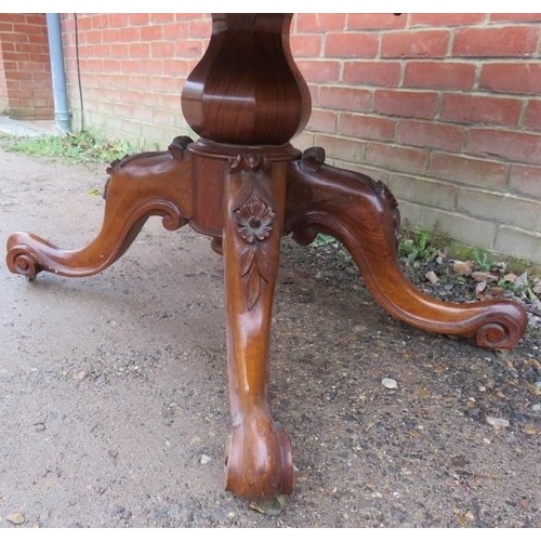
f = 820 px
**Question:** how far the vertical pipe @ (57, 73) from the brick @ (450, 224)
I need it in meters. Format: JSON
**Answer:** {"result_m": 2.008}

**Question:** In this picture, how far from the camera is the vertical pipe in meters? Format: JSON
**Answer:** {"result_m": 3.108}

**Question:** Along the viewing direction, how far away is the carved cabriole leg @ (252, 326) in meters? Format: JSON
**Answer:** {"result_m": 1.080}

**Question:** What's the camera depth reading for point (24, 397) in meters? Format: JSON
**Answer:** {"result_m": 1.149}

**Question:** How far into the scene is the brick @ (450, 224), counting from the camera in meters? Format: JSON
**Answer:** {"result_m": 1.613}

